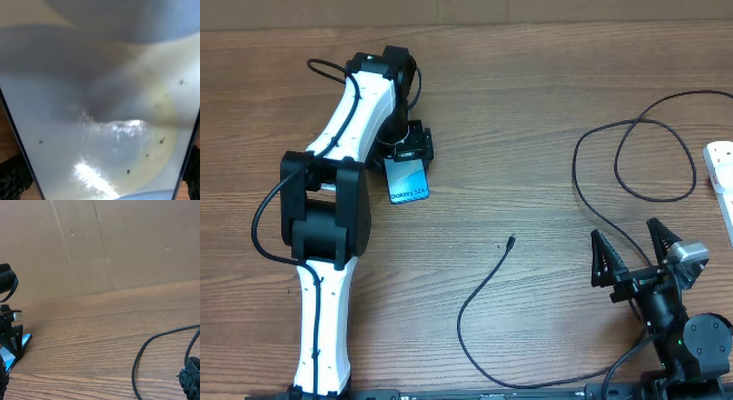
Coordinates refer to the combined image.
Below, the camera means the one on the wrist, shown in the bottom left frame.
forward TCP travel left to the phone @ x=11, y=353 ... 25.4 centimetres
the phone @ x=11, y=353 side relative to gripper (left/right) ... left
